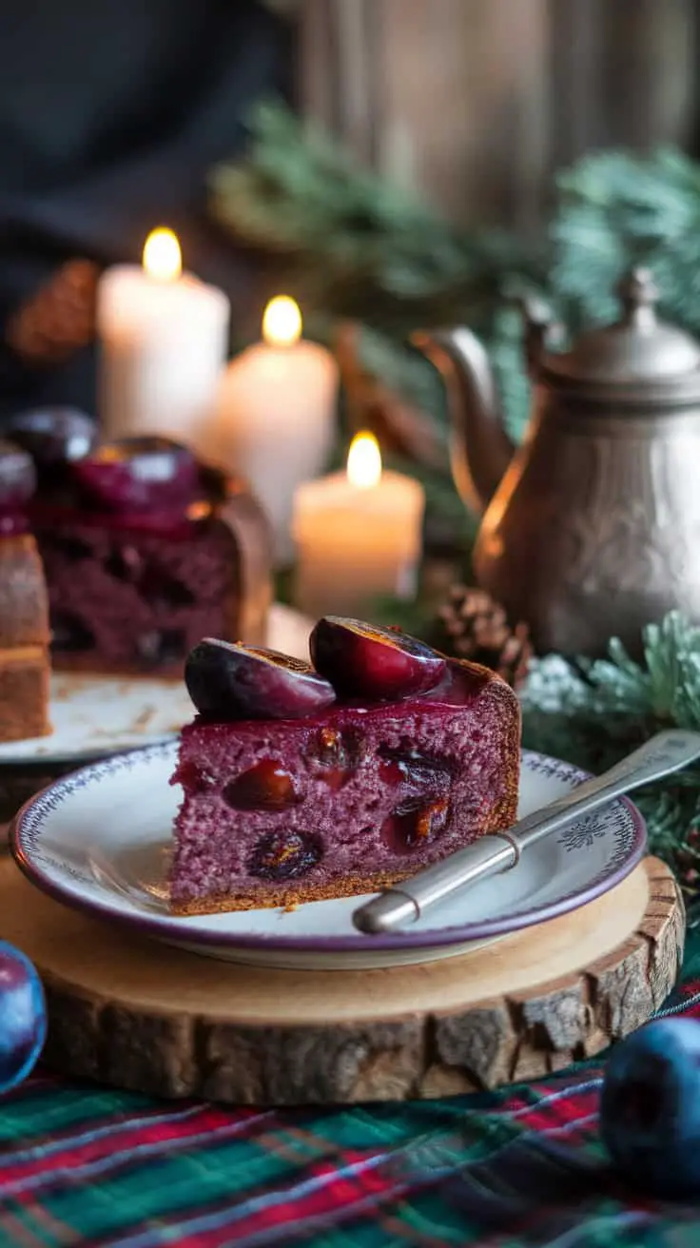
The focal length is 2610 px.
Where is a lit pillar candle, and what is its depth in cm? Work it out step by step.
Position in the image: (276, 415)
Edge pixels: (279, 562), (283, 297)
Apparent size = sqrt((283 - 279)^2 + (562 - 297)^2) = 265 px
Real size: about 12.3 cm
Depth = focal length * real size / apparent size = 2610 * 12.3 / 265 = 121.1 cm
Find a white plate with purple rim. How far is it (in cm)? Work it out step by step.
Position in the image: (131, 861)
Edge pixels: (16, 856), (611, 887)
Apparent size = sqrt((611 - 16)^2 + (887 - 856)^2) = 596 px
Real size: about 17.3 cm
Depth = focal length * real size / apparent size = 2610 * 17.3 / 596 = 75.8 cm
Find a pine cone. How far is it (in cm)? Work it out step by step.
Position in the image: (483, 634)
Edge pixels: (446, 603), (527, 671)
Apparent size = sqrt((527 - 446)^2 + (671 - 603)^2) = 106 px
Real size: about 3.8 cm
Depth = focal length * real size / apparent size = 2610 * 3.8 / 106 = 93.6 cm
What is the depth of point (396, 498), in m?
1.14
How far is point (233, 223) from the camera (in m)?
1.32
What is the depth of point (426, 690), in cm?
77.8
